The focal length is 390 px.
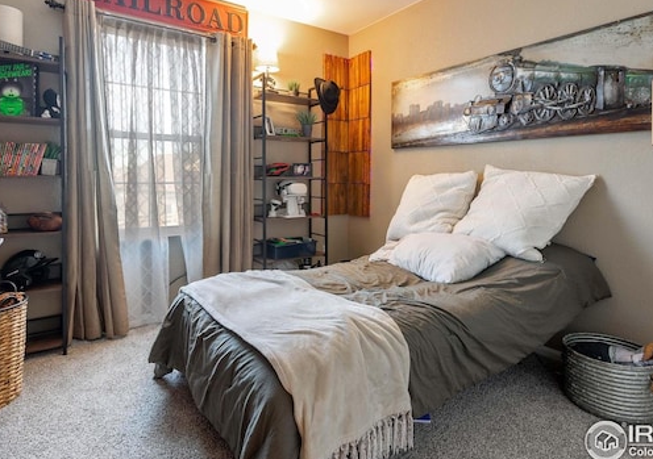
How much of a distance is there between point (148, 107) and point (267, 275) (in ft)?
5.46

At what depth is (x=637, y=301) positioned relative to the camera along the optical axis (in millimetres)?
2091

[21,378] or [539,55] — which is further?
[539,55]

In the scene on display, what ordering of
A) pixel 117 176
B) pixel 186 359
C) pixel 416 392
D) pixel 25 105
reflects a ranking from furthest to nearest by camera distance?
pixel 117 176 > pixel 25 105 > pixel 186 359 > pixel 416 392

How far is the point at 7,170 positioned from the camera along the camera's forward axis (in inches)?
88.4

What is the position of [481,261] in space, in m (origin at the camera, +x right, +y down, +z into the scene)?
(0.82, 0.16, 2.10)

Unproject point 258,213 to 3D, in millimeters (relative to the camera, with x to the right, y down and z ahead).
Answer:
(-592, -145, 3437)

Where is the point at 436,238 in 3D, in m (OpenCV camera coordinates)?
(0.64, 0.05, 2.30)

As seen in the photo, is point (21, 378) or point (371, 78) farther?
point (371, 78)

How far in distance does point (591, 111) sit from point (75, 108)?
3.04m

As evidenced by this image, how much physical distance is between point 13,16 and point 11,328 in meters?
1.81

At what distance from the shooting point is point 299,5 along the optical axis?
314cm

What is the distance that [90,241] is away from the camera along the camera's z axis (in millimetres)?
2543

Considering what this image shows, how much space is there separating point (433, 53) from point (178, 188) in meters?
2.22

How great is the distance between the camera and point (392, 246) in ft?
8.82

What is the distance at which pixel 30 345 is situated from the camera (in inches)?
95.8

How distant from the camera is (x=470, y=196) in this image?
260 centimetres

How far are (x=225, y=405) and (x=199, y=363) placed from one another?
301 millimetres

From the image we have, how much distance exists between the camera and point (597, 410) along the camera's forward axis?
1.83m

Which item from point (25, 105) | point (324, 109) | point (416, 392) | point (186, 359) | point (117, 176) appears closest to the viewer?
point (416, 392)

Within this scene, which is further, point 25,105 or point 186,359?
point 25,105

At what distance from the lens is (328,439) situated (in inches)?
47.5

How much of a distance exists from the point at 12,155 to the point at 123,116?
71 cm
